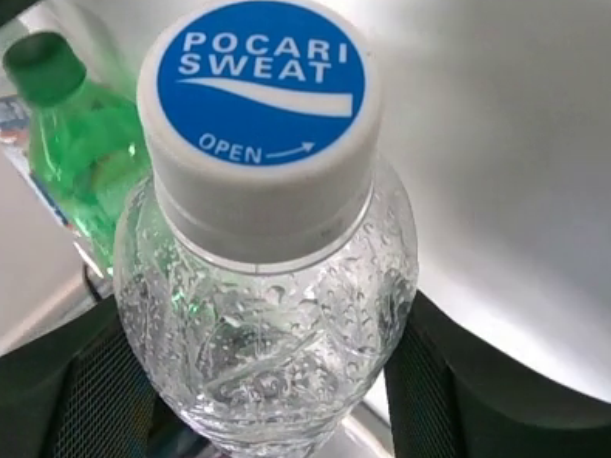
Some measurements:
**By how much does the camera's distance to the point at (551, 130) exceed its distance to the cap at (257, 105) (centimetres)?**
Roughly 4.9 cm.

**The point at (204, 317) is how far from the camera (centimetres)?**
Approximately 9.6 cm.

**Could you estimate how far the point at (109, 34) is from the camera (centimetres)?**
28.3 cm, roughly.

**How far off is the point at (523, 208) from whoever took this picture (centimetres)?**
It's 14.5 cm away.

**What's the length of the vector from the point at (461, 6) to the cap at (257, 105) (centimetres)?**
Approximately 6.4 cm.

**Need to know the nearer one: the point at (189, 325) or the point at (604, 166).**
The point at (189, 325).

